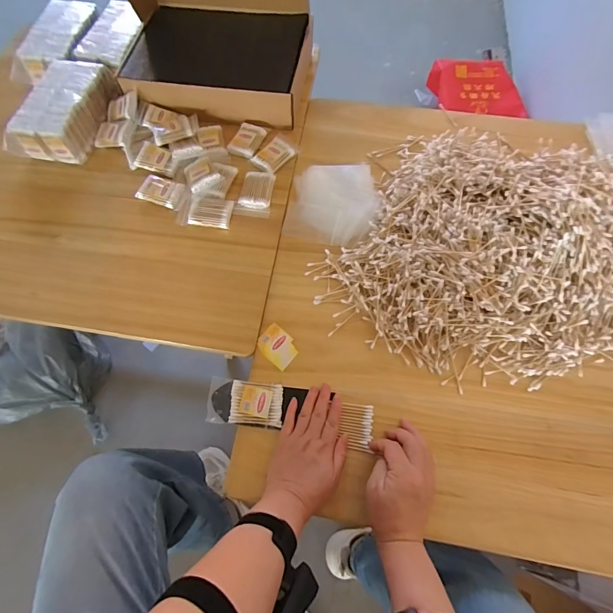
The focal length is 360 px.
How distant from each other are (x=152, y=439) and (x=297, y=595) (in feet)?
2.296

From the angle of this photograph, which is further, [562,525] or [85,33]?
[85,33]

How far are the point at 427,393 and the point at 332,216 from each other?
32.5cm

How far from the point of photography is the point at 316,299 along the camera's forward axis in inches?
22.86

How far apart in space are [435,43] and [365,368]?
154.3cm

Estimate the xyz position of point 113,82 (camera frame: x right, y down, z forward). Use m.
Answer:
(-0.402, -0.467, 0.703)

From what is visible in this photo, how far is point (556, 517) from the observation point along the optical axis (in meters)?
0.480

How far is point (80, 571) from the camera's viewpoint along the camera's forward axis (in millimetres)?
414

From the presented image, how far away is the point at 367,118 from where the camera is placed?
0.728m

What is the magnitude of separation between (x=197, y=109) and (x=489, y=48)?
4.415 feet

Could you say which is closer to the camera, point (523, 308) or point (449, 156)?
point (523, 308)

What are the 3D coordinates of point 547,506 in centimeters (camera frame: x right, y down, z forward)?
(31.0, 25.8, 48.6)

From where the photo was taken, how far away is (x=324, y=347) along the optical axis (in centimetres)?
55.3

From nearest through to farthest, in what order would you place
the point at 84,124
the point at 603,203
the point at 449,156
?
the point at 603,203
the point at 449,156
the point at 84,124

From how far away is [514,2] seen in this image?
1.492 m

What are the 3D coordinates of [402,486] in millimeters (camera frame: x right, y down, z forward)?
(109, 207, 424)

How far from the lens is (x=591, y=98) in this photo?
1.082 metres

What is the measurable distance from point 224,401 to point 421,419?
0.937ft

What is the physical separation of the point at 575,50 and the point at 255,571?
1.609m

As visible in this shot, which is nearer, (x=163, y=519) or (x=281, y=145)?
(x=163, y=519)

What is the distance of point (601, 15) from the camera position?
3.424ft

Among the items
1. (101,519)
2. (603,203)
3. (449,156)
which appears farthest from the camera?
(449,156)

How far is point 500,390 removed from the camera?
53.5 cm
